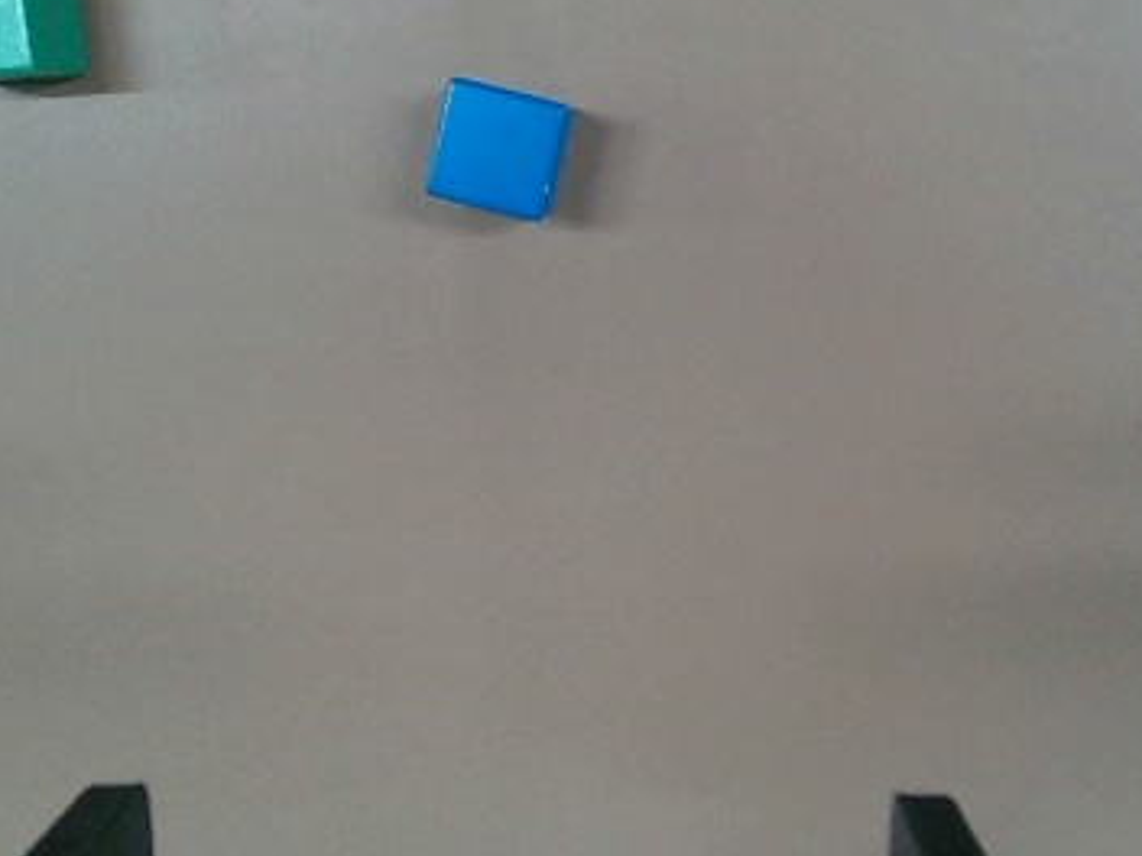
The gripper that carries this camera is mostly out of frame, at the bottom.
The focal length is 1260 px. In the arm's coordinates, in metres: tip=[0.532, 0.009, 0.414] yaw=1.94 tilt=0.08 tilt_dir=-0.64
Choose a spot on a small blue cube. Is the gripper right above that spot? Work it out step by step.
Small blue cube: at (498, 154)
Going straight down, the gripper lands at: (646, 356)
Gap right in the picture ≈ -0.058 m
Gap up in the picture ≈ 0.091 m
Picture right, in the arm's axes = (cos(yaw), sin(yaw)) = (cos(1.94), sin(1.94)) = (-0.361, 0.933)
Picture up, in the arm's axes = (-sin(yaw), cos(yaw)) = (-0.933, -0.361)
Move = gap right × picture right + gap up × picture up = -0.058 × (-0.361, 0.933) + 0.091 × (-0.933, -0.361) = (-0.064, -0.087) m
New position = tip + move = (0.532, 0.009) + (-0.064, -0.087) = (0.468, -0.078) m
Distance to move = √((-0.064)² + (-0.087)²) = 0.108 m
Lined up (within 0.02 m)? 0.108 ≥ 0.02, so no
